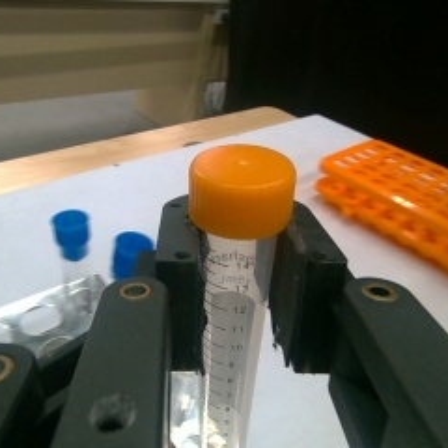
Which is farther out, the orange cap at (226, 213) or the blue cap at (70, 221)?
the blue cap
Can I get the width of the blue cap at (70, 221)?
1.4 centimeters
Give the true size of the blue cap at (70, 221) along its longest axis.
2.2 centimeters
